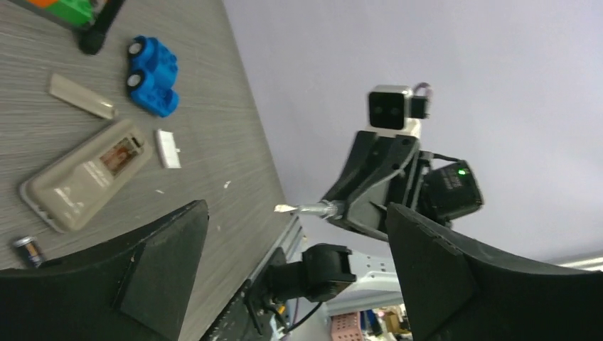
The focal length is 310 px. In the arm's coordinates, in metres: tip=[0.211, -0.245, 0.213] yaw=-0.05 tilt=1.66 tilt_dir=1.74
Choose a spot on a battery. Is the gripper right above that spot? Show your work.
Battery: pixel (28, 250)
Going straight down, the gripper lands at: (1, 298)
Offset right in the picture: about -0.012 m (as if seen from straight overhead; perspective puts the point's pixel right of the landing spot)
Offset up in the picture: about 0.026 m
Picture right, in the arm's axes = (cos(yaw), sin(yaw)) = (cos(-0.05), sin(-0.05)) = (0.999, -0.050)
Picture up, in the arm's axes = (-sin(yaw), cos(yaw)) = (0.050, 0.999)
Move = offset right * picture right + offset up * picture up = -0.012 * (0.999, -0.050) + 0.026 * (0.050, 0.999) = (-0.011, 0.027) m
Goal = tip + move = (0.211, -0.245) + (-0.011, 0.027) = (0.200, -0.218) m
Length of the move = sqrt((-0.011)^2 + 0.027^2) = 0.029 m
Lined up (within 0.02 m)? 0.029 >= 0.02, so no
